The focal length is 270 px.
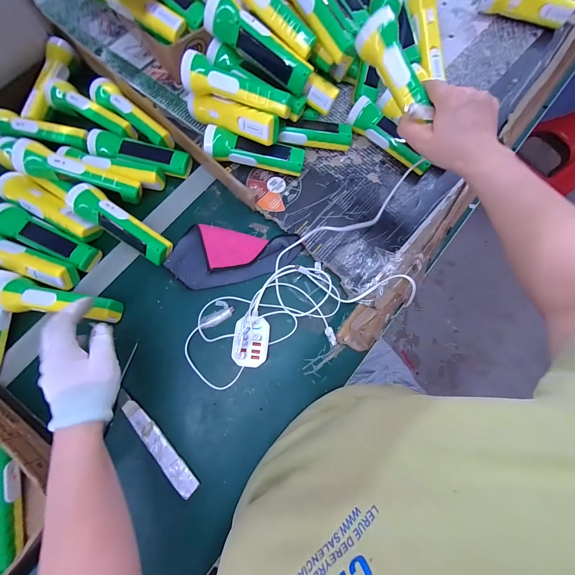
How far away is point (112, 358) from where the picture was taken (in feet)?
1.029

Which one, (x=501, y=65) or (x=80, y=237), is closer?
(x=80, y=237)

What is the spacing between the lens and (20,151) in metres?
0.399

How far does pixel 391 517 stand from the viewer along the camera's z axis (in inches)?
7.44

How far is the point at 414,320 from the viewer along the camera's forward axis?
3.873ft

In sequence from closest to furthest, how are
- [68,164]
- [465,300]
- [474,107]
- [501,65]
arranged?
[474,107] → [68,164] → [501,65] → [465,300]

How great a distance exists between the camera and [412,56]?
48.4 cm

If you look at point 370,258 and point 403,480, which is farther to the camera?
point 370,258

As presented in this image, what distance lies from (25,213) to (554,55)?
1029 mm

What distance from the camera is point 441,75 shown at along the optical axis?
1.614 ft

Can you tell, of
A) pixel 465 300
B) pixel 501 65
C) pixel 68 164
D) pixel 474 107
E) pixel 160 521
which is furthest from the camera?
pixel 465 300

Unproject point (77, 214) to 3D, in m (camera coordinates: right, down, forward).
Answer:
(-0.335, -0.116, 0.426)

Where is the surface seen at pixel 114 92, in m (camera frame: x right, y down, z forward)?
(-0.319, -0.360, 0.493)

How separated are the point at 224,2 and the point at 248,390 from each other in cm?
56.0

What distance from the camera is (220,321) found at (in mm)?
422

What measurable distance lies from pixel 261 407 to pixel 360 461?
0.197 meters

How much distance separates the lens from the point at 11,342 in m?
0.413

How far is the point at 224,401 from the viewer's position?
1.329 ft

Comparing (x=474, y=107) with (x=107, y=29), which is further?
(x=107, y=29)

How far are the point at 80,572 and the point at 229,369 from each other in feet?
0.772

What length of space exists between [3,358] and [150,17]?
59.6cm

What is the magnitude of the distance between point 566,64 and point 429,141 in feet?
1.625

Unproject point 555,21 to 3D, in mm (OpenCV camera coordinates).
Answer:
(546, -540, 542)
